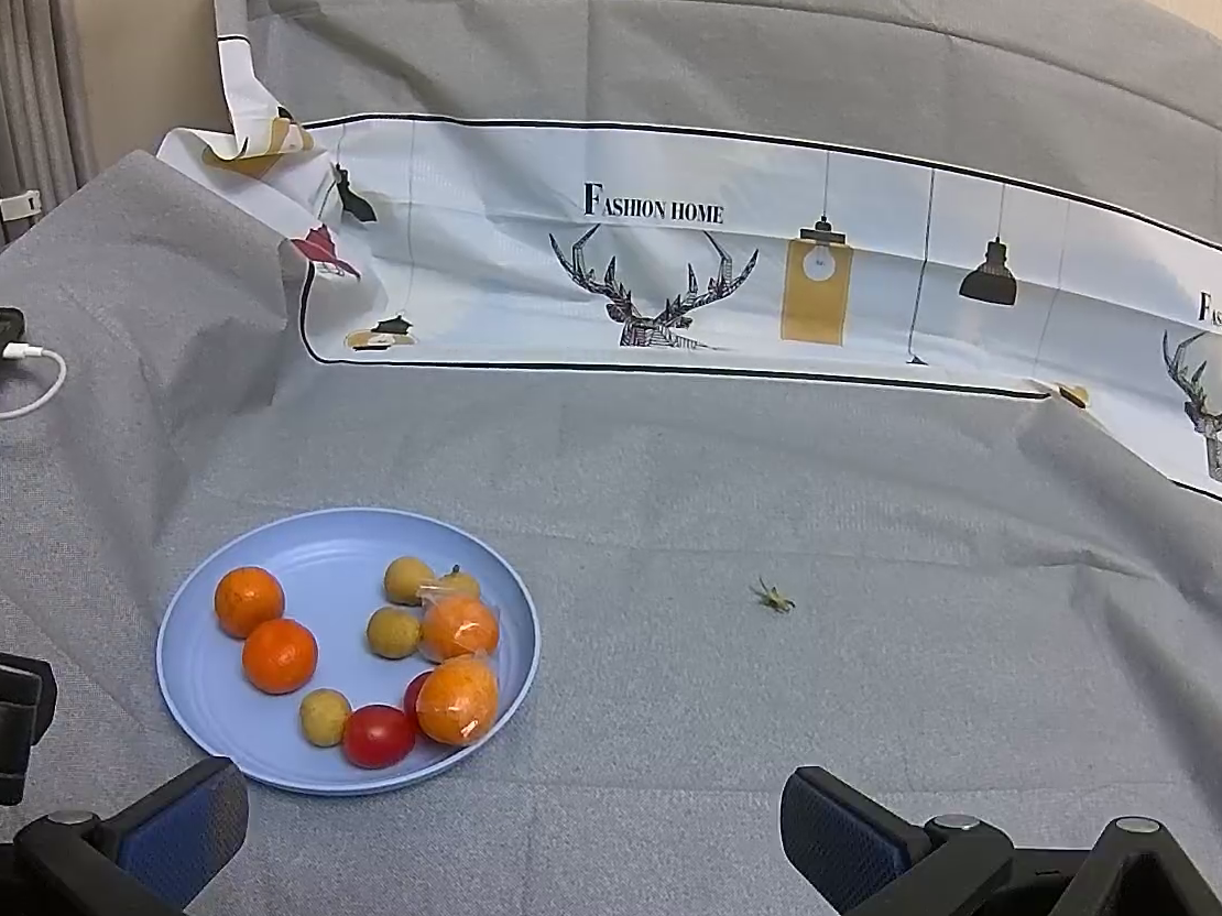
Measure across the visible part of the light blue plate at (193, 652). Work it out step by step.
Real span ≈ 19.8 cm
Opposite edges: (155, 658), (541, 645)
Span in pixels = √((541 - 155)² + (658 - 645)²) = 386 px
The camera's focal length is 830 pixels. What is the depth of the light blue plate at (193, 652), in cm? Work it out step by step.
Distance from the camera = focal length × real span / span in pixels = 830 × 19.8 / 386 = 42.6 cm
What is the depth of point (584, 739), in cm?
40.0
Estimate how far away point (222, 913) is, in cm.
31.6
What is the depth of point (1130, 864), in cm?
7.0
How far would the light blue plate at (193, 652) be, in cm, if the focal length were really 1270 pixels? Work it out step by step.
Distance from the camera = focal length × real span / span in pixels = 1270 × 19.8 / 386 = 65.1 cm
